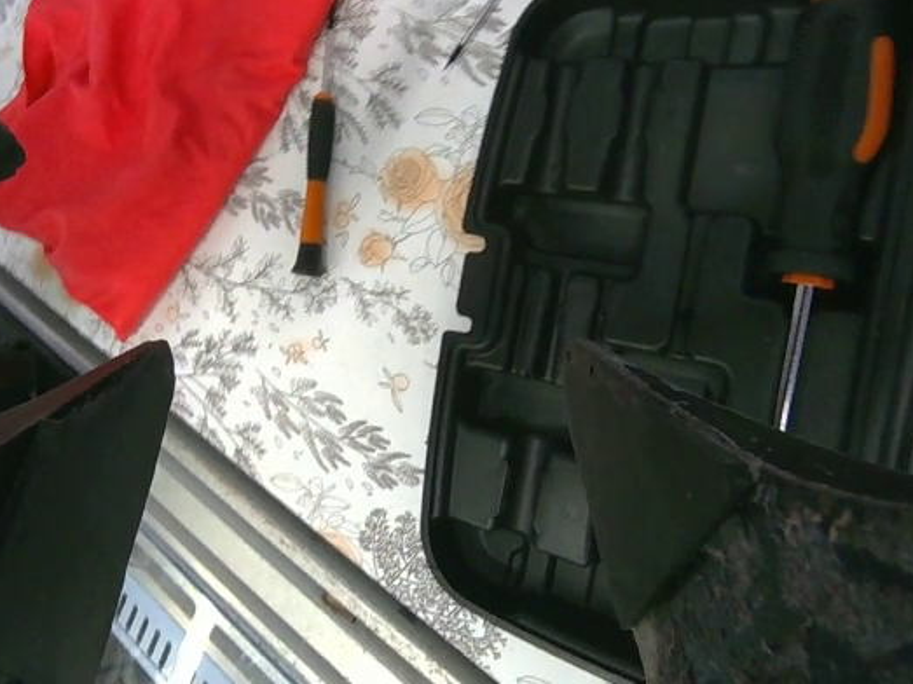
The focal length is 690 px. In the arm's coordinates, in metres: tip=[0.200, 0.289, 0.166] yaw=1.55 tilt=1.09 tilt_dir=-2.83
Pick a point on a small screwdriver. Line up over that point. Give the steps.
Small screwdriver: at (315, 187)
Where the gripper would land: (575, 356)
Error right in the image ≈ -0.126 m
Error up in the image ≈ 0.085 m
Image right, in the arm's axes = (cos(yaw), sin(yaw)) = (cos(1.55), sin(1.55)) = (0.021, 1.000)
Image up, in the arm's axes = (-sin(yaw), cos(yaw)) = (-1.000, 0.021)
Move = error right × image right + error up × image up = -0.126 × (0.021, 1.000) + 0.085 × (-1.000, 0.021) = (-0.088, -0.124) m
Goal = tip + move = (0.200, 0.289) + (-0.088, -0.124) = (0.112, 0.165) m
Distance to move = √((-0.088)² + (-0.124)²) = 0.152 m
Already lined up (within 0.02 m)? 0.152 ≥ 0.02, so no
